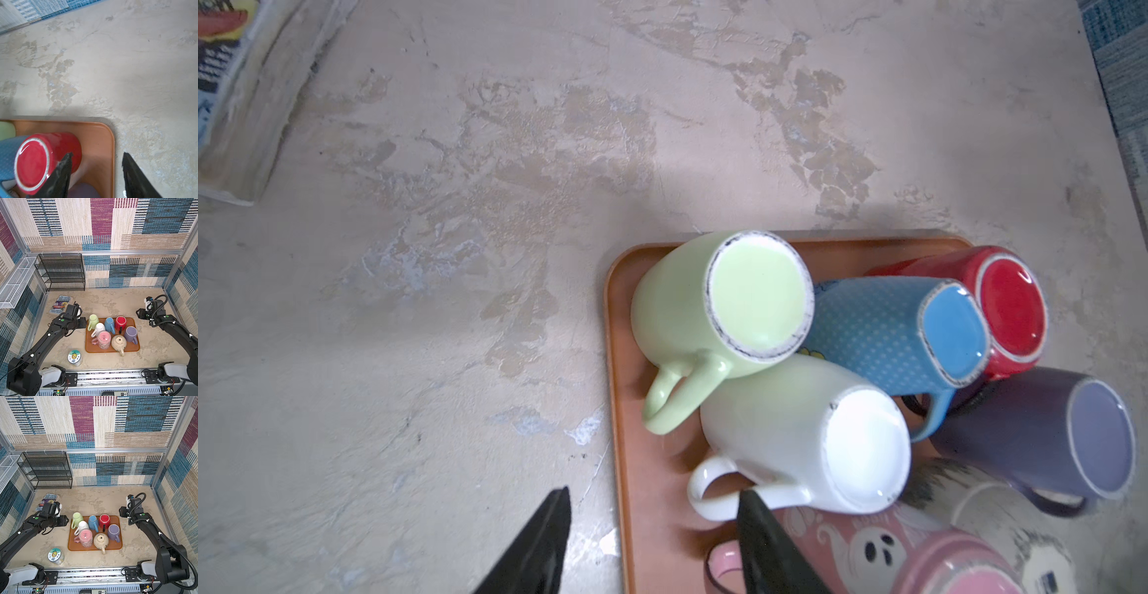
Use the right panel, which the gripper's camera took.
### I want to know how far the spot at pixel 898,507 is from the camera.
179 millimeters.

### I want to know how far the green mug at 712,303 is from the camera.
146 millimeters.

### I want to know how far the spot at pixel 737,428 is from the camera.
202 millimeters.

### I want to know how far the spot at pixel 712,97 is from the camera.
292 millimeters.

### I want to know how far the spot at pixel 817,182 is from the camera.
309 millimeters.

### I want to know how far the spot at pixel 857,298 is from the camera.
207 millimeters.

